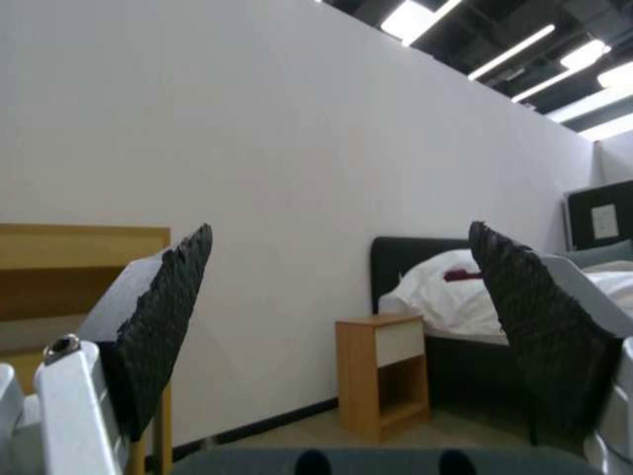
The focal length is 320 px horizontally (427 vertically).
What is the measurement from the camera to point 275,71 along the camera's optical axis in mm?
2035

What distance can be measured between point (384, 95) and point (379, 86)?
0.224ft

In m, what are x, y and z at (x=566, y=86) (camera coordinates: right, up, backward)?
(4.751, 2.164, -6.107)

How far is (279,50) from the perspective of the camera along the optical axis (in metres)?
2.064

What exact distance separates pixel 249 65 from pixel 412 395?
5.675 ft

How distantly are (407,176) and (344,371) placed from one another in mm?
1343

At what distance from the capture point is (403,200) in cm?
251.3

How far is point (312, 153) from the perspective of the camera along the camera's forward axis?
2.114m

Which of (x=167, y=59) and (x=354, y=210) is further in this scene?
(x=354, y=210)

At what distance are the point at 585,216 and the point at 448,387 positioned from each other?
3196 millimetres

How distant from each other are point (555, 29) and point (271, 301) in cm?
594.1

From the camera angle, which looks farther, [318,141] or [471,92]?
[471,92]

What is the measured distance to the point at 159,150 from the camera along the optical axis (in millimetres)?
1630

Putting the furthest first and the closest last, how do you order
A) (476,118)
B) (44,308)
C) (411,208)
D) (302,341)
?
1. (476,118)
2. (411,208)
3. (302,341)
4. (44,308)

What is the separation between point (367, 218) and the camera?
2.314 m

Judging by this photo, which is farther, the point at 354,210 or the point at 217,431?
the point at 354,210

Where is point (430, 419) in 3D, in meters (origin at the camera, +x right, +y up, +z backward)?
(0.616, -0.743, -1.752)

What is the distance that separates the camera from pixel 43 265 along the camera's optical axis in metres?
1.028

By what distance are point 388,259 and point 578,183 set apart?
11.965 feet

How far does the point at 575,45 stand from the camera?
17.692ft

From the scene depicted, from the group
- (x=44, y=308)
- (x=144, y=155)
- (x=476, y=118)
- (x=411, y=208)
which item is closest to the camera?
(x=44, y=308)

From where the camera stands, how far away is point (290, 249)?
6.454 feet

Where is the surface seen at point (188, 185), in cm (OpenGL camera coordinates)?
(-67.5, 20.9, -168.8)
